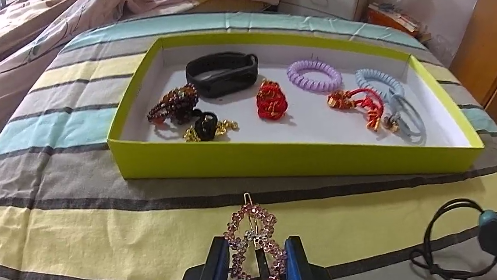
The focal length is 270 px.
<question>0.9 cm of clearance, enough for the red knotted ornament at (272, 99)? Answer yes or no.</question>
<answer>no</answer>
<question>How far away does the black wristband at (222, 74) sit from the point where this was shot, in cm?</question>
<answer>Estimated at 20.4 cm.</answer>
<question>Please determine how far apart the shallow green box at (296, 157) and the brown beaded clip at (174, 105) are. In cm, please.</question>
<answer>Best guess: 9.1 cm.</answer>
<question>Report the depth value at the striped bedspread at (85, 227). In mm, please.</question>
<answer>135 mm.</answer>
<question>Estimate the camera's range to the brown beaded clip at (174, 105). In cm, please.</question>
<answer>17.5 cm or so.</answer>
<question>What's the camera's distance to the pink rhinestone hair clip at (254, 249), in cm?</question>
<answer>Approximately 13.0 cm.</answer>
